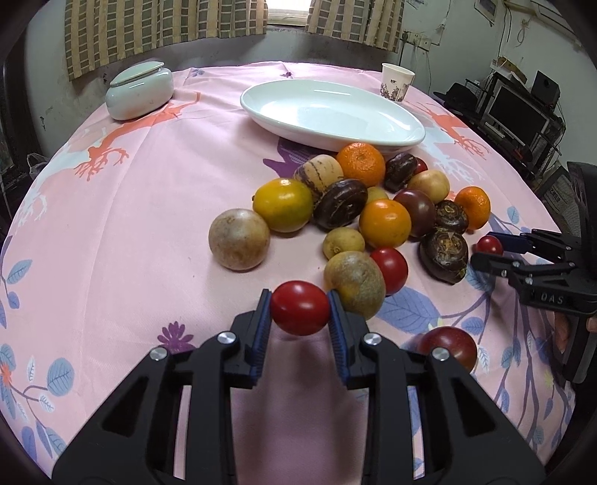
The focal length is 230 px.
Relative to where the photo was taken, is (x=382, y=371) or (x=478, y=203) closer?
(x=382, y=371)

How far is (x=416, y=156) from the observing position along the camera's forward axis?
10.78 inches

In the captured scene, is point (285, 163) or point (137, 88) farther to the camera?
point (137, 88)

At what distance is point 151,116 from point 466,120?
5.179ft

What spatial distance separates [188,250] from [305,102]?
30.2cm

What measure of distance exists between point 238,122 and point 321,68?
0.400 metres

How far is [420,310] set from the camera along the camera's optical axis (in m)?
0.141

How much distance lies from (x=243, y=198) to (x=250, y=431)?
17.0cm

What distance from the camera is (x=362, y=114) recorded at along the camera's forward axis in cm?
32.5

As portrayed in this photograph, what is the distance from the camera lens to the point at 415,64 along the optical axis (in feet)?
2.974

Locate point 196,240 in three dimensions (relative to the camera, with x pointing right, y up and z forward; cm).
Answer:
(-7.5, -0.3, 15.8)

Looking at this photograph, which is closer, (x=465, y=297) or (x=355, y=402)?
(x=355, y=402)

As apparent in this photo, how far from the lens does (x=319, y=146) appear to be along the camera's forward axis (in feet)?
0.705

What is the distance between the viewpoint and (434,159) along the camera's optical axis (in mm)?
278

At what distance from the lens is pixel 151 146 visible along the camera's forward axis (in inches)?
8.85

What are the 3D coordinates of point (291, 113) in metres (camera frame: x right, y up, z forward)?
(-0.009, 0.174, 0.292)

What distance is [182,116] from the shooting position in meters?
0.276
